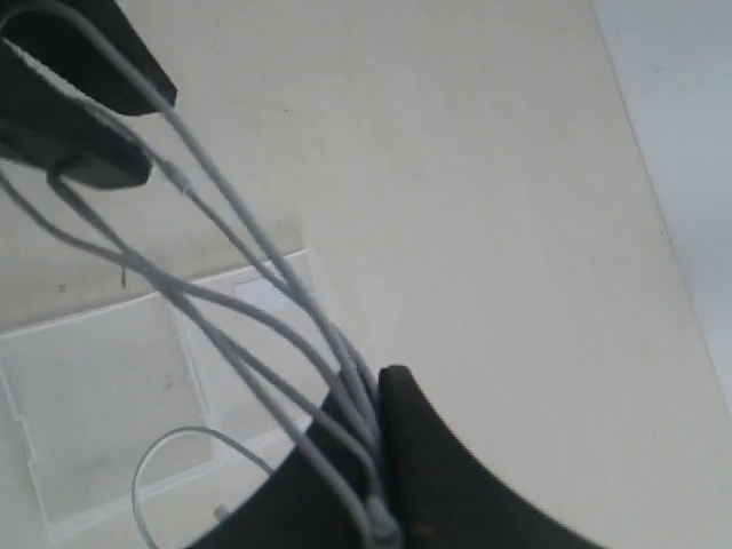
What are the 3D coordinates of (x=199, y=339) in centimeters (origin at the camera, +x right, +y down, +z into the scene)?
(-10.2, 5.4, 35.0)

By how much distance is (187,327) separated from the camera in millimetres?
348

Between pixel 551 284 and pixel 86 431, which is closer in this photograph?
pixel 86 431

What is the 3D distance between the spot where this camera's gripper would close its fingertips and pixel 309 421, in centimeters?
27.0

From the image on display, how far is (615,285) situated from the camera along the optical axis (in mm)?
522

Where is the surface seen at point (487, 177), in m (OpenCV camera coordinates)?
(0.103, -0.062, 0.471)

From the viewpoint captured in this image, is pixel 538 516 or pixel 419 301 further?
pixel 419 301

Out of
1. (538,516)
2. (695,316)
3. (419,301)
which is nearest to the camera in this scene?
(538,516)

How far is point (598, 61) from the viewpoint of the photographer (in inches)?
21.52

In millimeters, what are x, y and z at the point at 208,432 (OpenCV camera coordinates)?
(-95, 110, 346)

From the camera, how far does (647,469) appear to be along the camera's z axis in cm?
50.8

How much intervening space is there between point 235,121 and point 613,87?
378 millimetres

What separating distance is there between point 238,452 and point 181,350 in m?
0.073

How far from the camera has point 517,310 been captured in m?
0.467

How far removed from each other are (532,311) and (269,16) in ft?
1.012

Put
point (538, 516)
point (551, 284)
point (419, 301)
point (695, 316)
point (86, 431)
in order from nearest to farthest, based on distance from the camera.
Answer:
point (538, 516) → point (86, 431) → point (419, 301) → point (551, 284) → point (695, 316)

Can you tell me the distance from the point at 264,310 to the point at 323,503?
0.305 m

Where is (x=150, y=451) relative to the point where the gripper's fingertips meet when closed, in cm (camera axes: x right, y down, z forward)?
(-12.6, 8.2, 21.1)

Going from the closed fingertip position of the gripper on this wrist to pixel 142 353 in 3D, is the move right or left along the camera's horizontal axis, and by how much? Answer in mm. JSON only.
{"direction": "left", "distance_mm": 133}

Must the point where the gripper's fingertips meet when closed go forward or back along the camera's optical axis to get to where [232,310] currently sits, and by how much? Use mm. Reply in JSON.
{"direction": "forward", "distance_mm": 235}

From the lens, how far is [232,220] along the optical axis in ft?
1.208

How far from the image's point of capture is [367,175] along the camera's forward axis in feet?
1.372

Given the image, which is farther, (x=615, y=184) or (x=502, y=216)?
(x=615, y=184)

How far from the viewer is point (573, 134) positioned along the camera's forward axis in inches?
20.60

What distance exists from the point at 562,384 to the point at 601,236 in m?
0.144

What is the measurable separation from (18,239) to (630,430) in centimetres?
49.6

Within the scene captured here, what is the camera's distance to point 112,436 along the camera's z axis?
32.3cm
